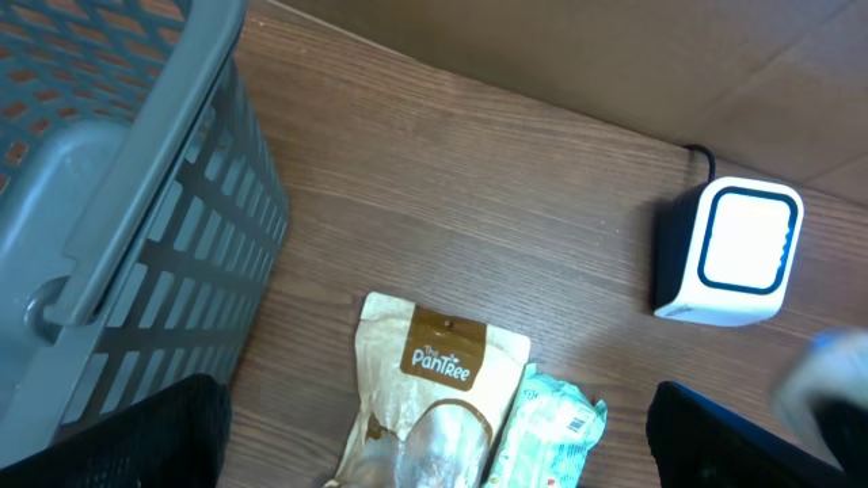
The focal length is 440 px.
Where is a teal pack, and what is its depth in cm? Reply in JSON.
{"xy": [556, 424], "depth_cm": 37.3}
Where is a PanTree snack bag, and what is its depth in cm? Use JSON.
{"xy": [438, 361], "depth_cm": 36.8}
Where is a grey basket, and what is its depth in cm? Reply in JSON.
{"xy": [143, 197], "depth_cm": 14.8}
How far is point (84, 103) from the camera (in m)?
0.39
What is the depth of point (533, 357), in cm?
40.5
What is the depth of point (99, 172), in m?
0.40
